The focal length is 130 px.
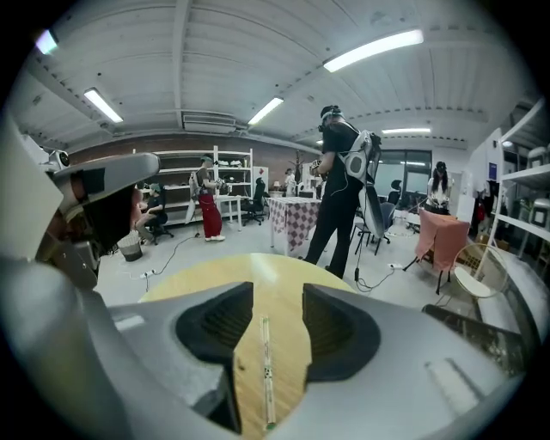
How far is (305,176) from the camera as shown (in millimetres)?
5094

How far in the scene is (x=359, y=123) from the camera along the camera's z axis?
8.443 feet

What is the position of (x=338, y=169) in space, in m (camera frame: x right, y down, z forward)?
(0.465, -0.379, 0.890)

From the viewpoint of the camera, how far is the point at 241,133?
3358mm

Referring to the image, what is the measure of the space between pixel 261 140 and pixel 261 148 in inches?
11.48

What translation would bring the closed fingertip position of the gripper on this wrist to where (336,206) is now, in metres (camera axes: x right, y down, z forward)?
(0.475, -0.155, 0.850)

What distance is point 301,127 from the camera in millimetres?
3588

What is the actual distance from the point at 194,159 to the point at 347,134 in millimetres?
3624

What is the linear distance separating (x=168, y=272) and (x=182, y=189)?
7.836ft

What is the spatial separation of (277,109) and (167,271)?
12.611 ft

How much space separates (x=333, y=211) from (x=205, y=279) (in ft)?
3.124

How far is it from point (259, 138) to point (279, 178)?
1.602 meters

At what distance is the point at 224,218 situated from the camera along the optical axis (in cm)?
353.4

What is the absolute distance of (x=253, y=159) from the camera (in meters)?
3.991

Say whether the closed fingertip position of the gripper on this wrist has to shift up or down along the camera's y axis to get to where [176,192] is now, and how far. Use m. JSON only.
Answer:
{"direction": "up", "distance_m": 0.733}

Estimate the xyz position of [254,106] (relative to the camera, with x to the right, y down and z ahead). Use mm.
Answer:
(-500, -2589, 2363)

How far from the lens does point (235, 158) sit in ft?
11.324

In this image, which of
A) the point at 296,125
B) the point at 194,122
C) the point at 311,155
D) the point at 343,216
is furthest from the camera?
the point at 311,155

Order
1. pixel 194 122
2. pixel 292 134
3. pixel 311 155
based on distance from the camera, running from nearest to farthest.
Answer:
pixel 194 122 → pixel 292 134 → pixel 311 155

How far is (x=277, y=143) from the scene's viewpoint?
4.068 m

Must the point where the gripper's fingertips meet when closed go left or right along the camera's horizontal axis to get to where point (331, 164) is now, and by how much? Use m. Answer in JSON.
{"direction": "right", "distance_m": 0.427}

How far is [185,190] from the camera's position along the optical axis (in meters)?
2.879

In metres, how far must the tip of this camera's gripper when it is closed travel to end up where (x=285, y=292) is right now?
0.260

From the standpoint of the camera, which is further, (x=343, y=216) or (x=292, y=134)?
(x=292, y=134)

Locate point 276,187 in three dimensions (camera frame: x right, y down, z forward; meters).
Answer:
(-0.018, -1.189, 4.727)

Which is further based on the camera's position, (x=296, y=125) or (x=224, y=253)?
(x=296, y=125)
